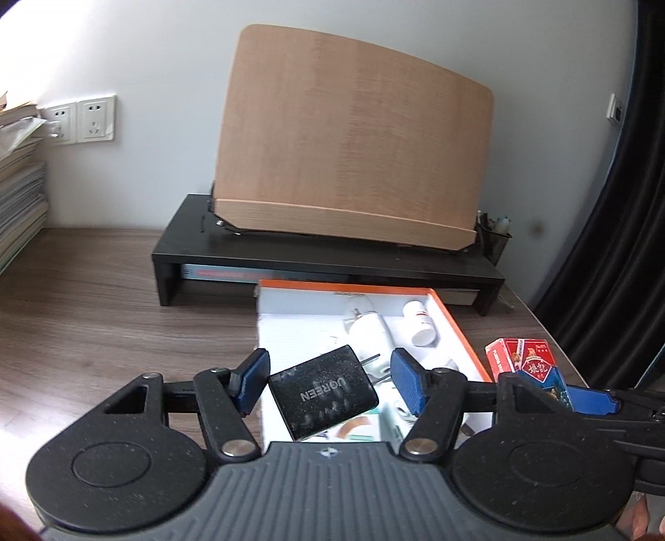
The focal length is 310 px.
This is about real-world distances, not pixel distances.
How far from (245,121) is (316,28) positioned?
21.5 centimetres

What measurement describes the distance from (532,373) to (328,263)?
0.250 metres

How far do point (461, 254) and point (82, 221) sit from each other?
69.7cm

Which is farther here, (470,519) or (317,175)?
(317,175)

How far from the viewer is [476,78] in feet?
1.430

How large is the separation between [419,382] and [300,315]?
0.940 ft

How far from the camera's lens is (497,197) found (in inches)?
23.23

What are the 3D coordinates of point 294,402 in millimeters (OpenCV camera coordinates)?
(-15, 48, 119)

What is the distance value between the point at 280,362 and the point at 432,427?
0.266 m

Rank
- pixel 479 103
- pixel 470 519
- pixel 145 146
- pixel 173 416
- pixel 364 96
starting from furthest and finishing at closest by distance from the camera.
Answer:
pixel 145 146 > pixel 479 103 > pixel 364 96 > pixel 173 416 > pixel 470 519

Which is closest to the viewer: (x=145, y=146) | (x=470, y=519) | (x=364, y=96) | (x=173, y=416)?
(x=470, y=519)

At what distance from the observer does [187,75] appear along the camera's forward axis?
1.209 ft

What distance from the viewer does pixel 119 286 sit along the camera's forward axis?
35.7 centimetres

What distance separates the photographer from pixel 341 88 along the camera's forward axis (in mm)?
341

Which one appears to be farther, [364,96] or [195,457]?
[364,96]

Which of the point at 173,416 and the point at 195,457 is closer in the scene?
the point at 195,457

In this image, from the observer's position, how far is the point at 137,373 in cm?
26.3

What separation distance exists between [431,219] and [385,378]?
249mm

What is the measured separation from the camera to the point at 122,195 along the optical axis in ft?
1.482

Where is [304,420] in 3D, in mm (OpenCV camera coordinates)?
(-11, 55, 116)

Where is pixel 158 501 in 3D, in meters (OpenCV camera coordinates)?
(-0.031, 0.039, 0.039)

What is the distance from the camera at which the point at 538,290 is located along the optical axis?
0.795 meters

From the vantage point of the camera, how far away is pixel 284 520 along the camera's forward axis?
0.040m
